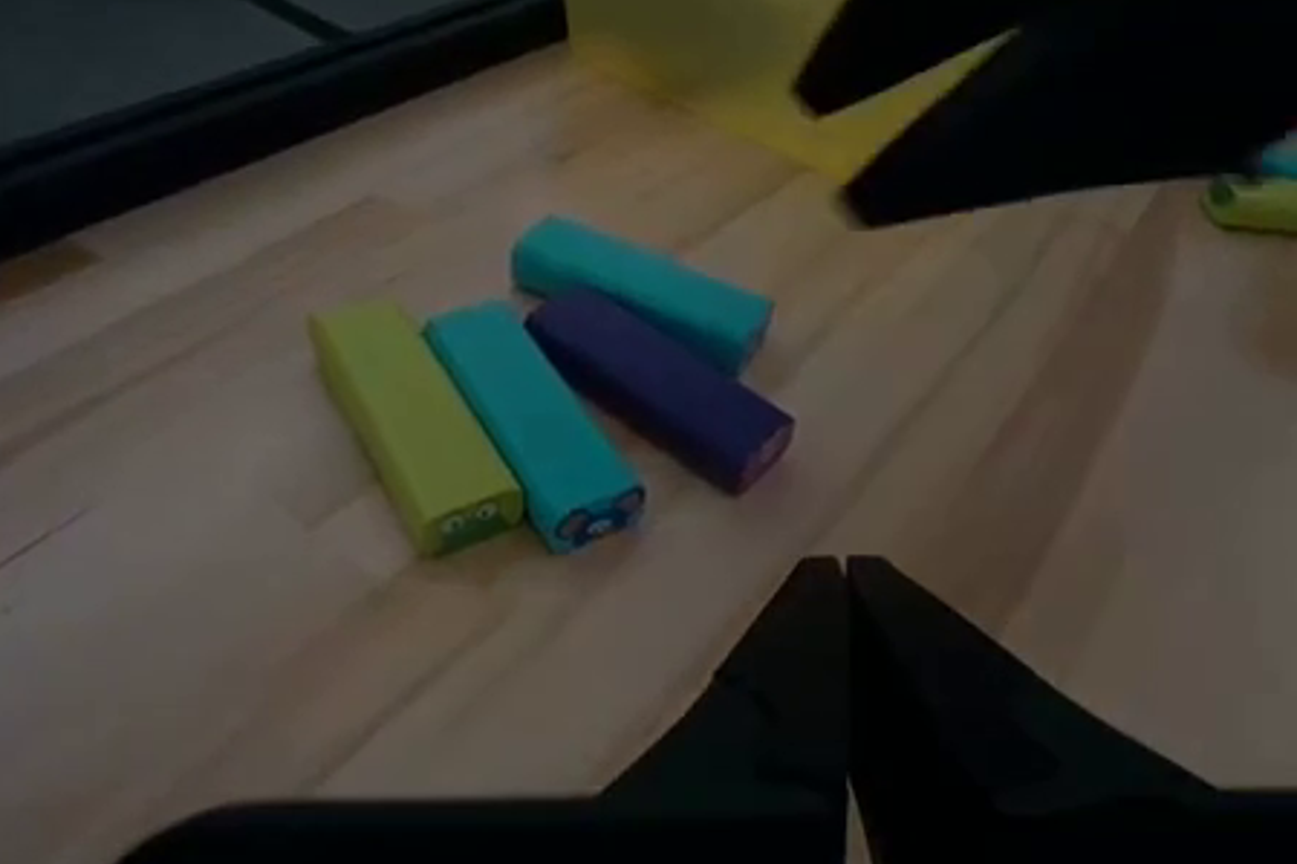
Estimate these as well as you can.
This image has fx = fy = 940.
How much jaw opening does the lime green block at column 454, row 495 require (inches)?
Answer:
0.9
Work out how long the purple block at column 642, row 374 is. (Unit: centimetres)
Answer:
7.8
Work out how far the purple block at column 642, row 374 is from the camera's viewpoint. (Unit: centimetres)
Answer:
24.6
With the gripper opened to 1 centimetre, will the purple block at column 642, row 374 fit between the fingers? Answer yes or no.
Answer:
no
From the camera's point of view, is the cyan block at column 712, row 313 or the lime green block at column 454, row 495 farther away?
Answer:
cyan block
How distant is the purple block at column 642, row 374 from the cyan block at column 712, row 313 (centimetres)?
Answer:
3.4
